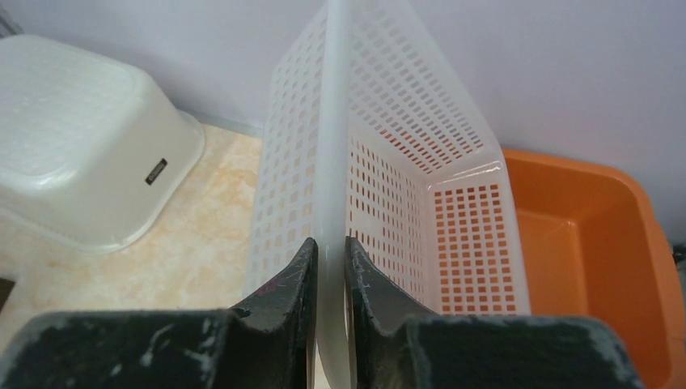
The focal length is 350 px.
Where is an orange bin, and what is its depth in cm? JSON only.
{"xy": [601, 271], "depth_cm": 46.3}
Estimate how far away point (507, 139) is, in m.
0.48
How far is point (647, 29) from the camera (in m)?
0.31
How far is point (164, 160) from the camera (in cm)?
53.8
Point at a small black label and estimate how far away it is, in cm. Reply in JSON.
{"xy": [160, 166], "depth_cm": 53.4}
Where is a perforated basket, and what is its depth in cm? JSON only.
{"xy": [384, 172], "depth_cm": 30.9}
